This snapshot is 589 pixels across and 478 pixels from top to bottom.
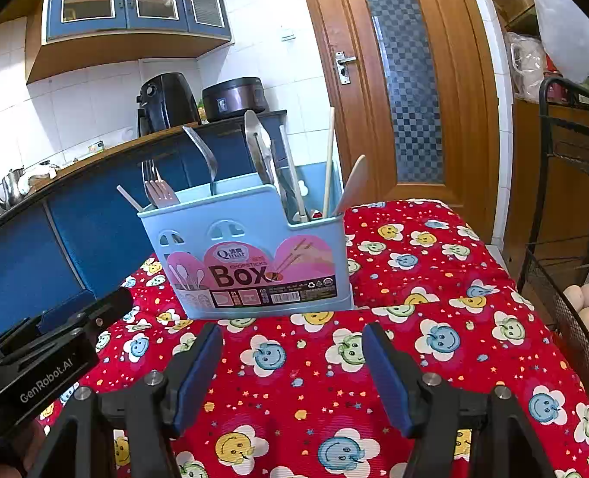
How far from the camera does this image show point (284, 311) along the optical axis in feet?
0.82

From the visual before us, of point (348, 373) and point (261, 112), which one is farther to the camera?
point (261, 112)

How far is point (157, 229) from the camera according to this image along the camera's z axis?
0.745ft

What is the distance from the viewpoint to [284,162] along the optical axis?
1427 millimetres

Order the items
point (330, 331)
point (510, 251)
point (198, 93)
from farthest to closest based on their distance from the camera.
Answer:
point (198, 93)
point (510, 251)
point (330, 331)

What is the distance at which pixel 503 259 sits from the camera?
3.465 feet

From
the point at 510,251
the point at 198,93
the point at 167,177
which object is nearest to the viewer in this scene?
the point at 167,177

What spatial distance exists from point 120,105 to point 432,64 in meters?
1.50

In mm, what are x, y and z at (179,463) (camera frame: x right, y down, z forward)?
(-83, 158, 124)

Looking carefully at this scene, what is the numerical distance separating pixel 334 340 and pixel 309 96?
1.37 m

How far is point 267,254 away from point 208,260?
0.06m

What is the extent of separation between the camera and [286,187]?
248mm

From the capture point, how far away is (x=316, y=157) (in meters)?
1.44

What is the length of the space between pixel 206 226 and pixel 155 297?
20.1cm

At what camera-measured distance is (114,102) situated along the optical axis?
36.54 inches

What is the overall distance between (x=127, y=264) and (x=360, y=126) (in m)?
1.19

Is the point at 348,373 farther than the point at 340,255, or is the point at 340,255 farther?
the point at 340,255

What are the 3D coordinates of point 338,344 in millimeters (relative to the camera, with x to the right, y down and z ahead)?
(37, 86, 205)

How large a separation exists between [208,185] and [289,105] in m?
1.28

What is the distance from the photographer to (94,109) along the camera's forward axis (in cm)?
84.2

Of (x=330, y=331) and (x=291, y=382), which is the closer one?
(x=291, y=382)

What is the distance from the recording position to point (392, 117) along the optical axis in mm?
1154

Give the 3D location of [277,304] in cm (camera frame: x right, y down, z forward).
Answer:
(-1.6, 6.2, 24.6)
